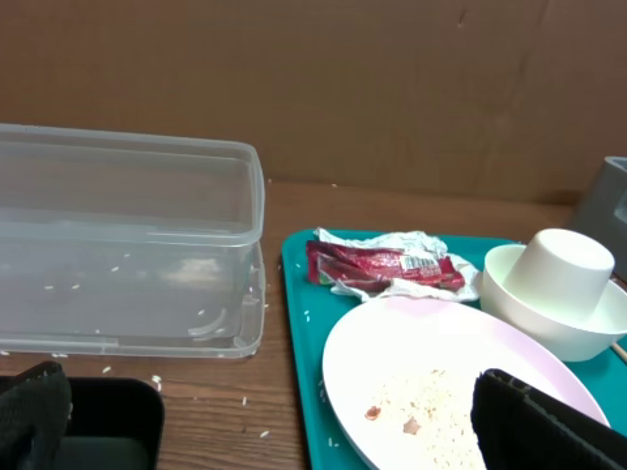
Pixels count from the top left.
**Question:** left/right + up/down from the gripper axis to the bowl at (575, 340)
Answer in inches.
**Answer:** right: 9.0 inches; down: 5.4 inches

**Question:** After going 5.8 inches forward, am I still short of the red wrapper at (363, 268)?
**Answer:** yes

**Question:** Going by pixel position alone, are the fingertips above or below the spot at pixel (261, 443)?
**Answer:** above

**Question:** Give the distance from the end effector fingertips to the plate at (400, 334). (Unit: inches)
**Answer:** 10.5 inches

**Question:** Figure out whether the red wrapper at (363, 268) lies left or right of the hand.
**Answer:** right

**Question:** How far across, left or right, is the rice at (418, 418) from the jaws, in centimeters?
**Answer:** right: 9.6 centimeters

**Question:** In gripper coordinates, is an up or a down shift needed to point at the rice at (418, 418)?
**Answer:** down

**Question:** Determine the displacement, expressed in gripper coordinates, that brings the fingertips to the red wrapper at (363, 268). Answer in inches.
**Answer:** right: 3.2 inches; down: 4.7 inches; forward: 10.0 inches

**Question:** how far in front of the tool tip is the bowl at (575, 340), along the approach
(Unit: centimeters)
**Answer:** 18.0 centimeters

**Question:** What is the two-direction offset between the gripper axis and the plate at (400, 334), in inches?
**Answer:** right: 4.0 inches; down: 5.8 inches

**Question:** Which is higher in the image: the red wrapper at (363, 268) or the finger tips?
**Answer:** the red wrapper at (363, 268)

